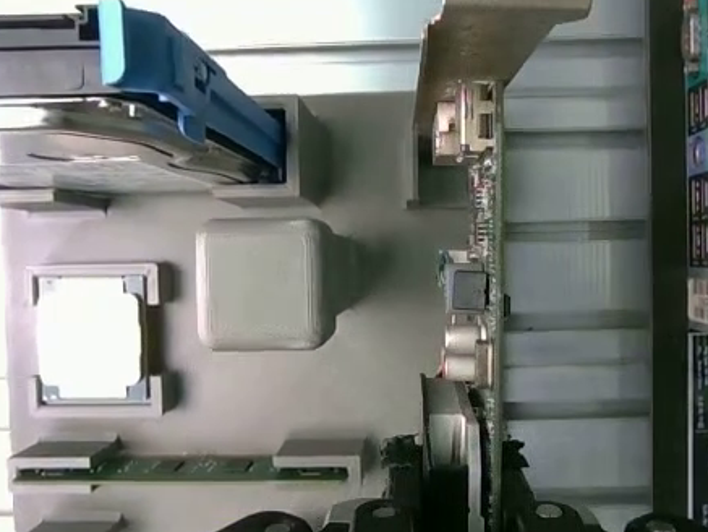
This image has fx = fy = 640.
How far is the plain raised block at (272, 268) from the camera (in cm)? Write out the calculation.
True span ≈ 2.8 cm
Edge pixels: (272, 218), (272, 349)
Apparent span = 349 - 218 = 131 px
Depth = focal length · true span / apparent span = 640 · 2.8 / 131 = 13.7 cm
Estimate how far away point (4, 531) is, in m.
0.29
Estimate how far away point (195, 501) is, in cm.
28.1
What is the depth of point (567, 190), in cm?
28.0
